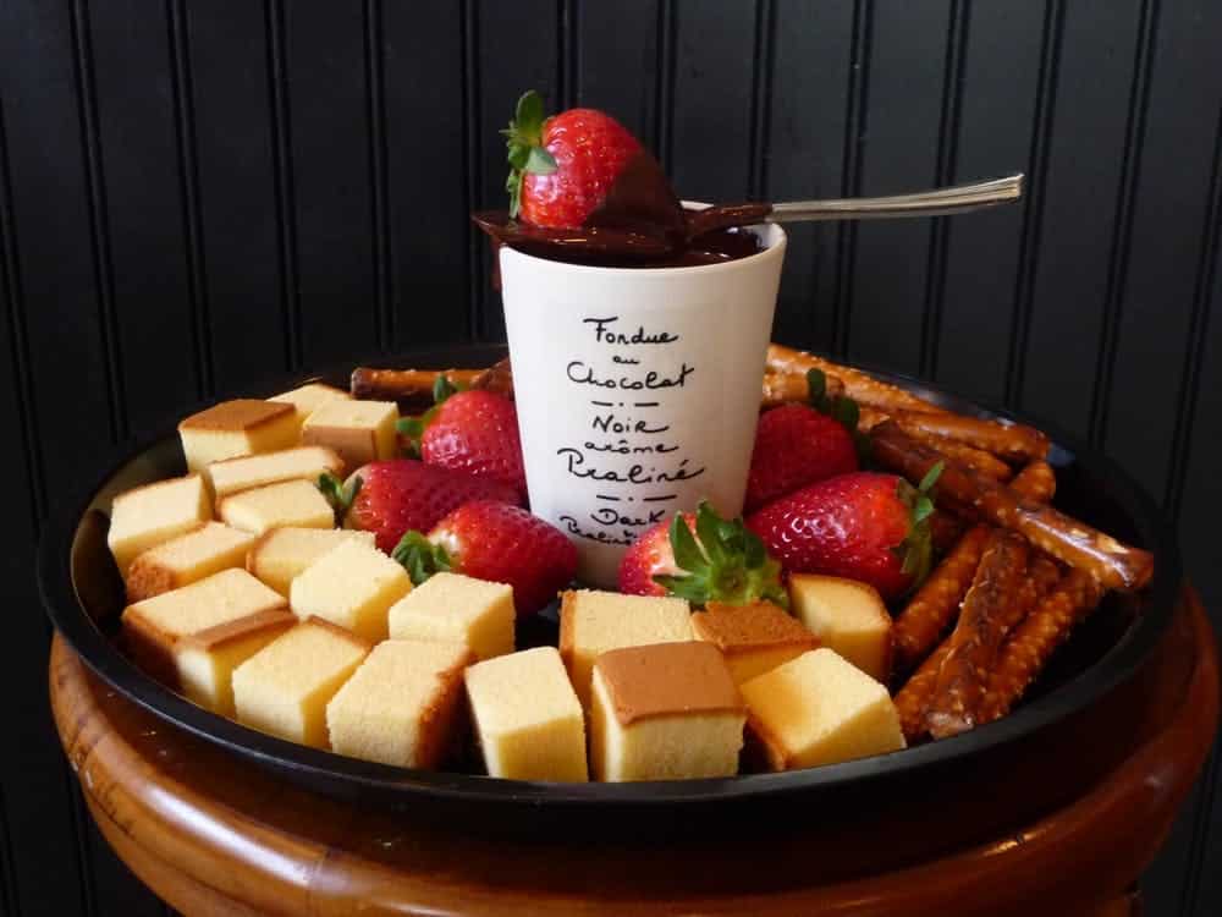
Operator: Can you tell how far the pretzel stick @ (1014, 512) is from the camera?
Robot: Around 63.1 cm.
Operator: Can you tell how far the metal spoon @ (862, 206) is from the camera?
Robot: Around 62.1 cm.
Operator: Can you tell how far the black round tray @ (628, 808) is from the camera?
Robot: Around 48.3 cm.
